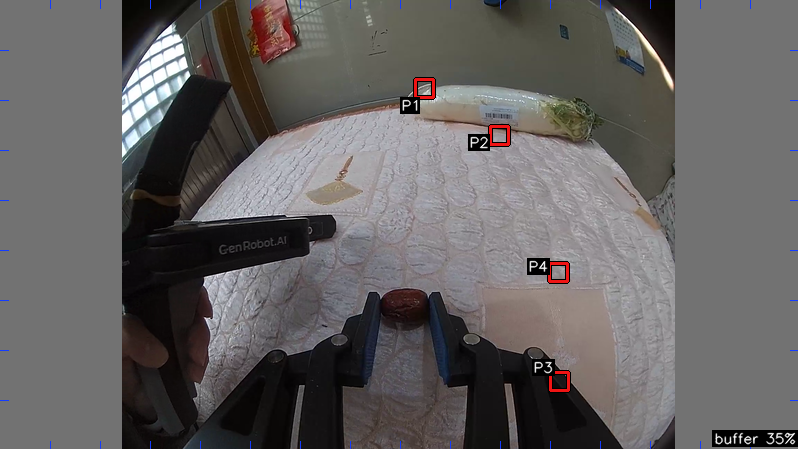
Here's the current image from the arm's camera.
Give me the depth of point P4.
0.120 m
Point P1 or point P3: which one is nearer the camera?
Point P3
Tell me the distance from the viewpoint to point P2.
0.257 m
